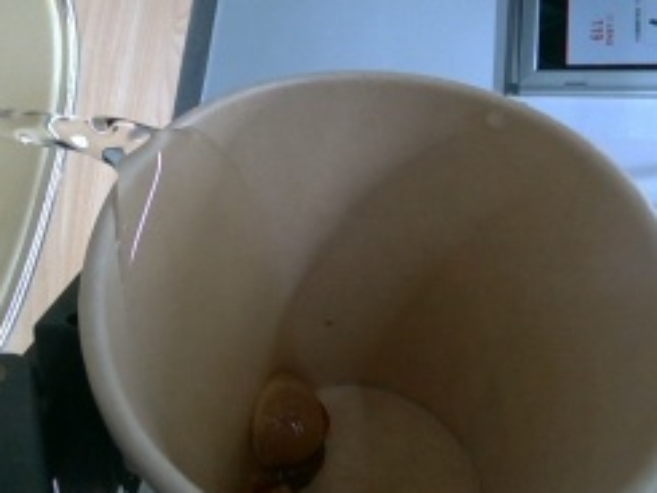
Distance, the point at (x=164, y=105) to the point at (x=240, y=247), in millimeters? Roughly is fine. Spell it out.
three hundred ninety-six millimetres
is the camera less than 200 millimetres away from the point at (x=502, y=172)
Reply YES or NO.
YES
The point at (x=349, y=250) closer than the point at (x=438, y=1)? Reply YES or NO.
YES
